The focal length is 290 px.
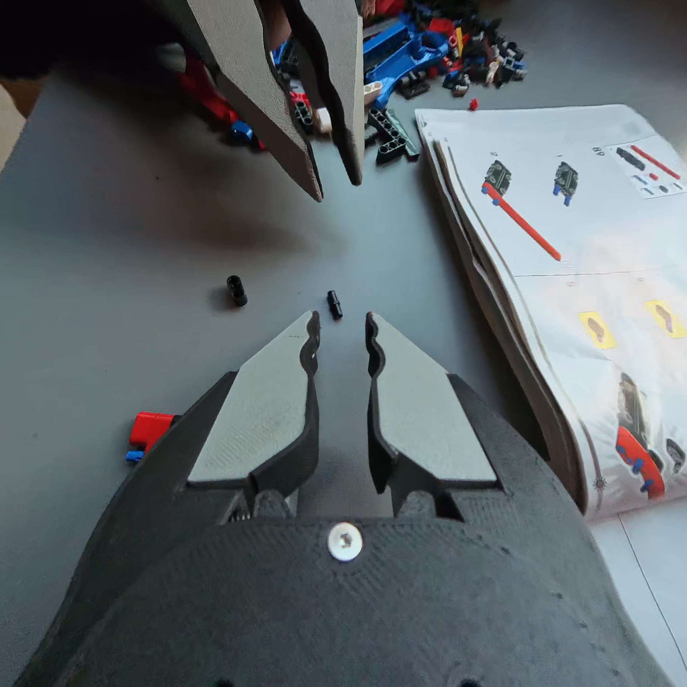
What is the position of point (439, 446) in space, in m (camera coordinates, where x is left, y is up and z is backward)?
(-0.024, -0.025, -0.071)

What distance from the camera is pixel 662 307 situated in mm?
167

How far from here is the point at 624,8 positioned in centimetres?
29.5

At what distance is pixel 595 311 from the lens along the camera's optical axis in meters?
0.16

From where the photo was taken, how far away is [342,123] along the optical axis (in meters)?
0.14

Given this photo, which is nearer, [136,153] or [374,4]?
[136,153]

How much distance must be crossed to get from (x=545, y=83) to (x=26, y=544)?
1.481 feet

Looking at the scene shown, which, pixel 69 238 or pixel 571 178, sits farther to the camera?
pixel 571 178

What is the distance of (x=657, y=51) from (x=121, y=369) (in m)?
0.52

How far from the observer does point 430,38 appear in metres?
0.23

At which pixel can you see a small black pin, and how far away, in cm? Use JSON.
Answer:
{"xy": [335, 305], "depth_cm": 16.3}

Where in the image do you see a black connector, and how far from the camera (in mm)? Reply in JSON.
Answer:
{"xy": [236, 290], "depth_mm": 157}

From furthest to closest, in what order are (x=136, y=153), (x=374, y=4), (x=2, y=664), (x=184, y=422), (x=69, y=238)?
(x=374, y=4) → (x=136, y=153) → (x=69, y=238) → (x=2, y=664) → (x=184, y=422)

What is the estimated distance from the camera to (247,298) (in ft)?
0.53

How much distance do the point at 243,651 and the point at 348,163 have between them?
0.582 feet

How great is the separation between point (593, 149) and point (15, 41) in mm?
417

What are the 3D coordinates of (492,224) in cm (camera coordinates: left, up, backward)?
(-8.8, 7.0, -17.0)

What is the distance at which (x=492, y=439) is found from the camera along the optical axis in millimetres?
73

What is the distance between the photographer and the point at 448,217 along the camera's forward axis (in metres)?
0.19
